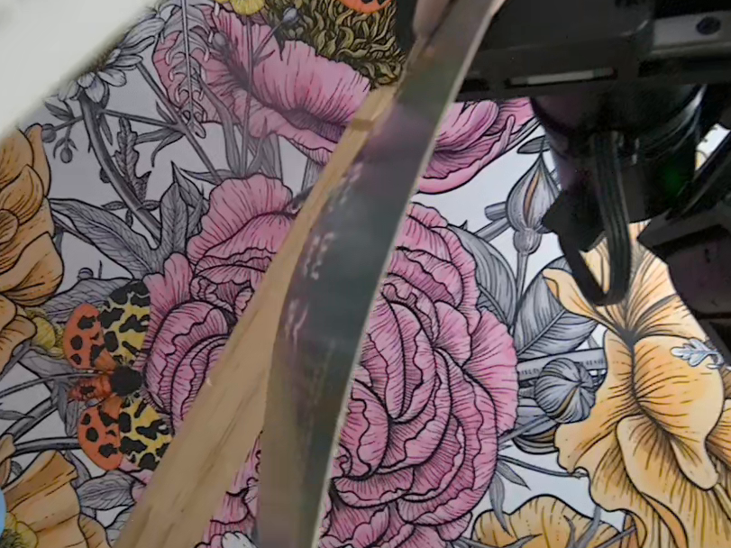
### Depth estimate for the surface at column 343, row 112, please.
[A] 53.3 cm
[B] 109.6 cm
A

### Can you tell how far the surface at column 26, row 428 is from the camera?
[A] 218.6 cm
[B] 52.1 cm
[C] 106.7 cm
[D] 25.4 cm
B

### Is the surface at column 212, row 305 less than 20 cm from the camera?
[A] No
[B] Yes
A

